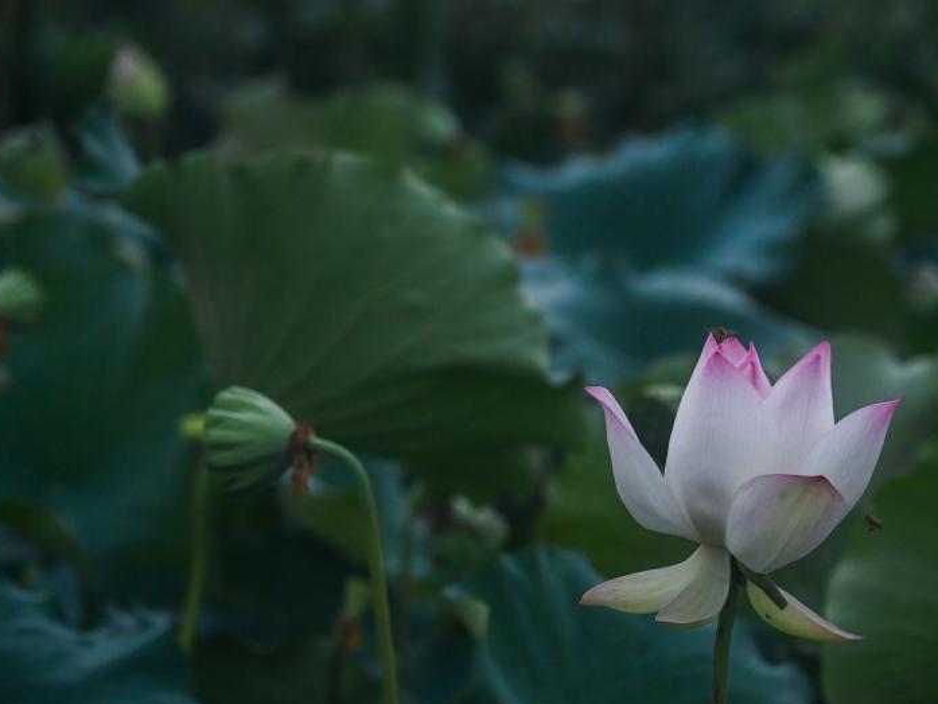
If you stretched a string from the white petal near (716, 443) straight to the green seed pod near (248, 438), how long would it be in meters?

About 0.33 m.

What is the distance between the spot at pixel (631, 669) and the spot at pixel (28, 644), measured point to point in meters?

About 0.46 m.

Tell me how far into the scene the green seed pod near (248, 438) sits, measured from the camera. [meters]

About 1.36 m.

Please determine whether the spot at pixel (246, 242) is closer to the camera than the white petal near (716, 443). Yes or no?

No.

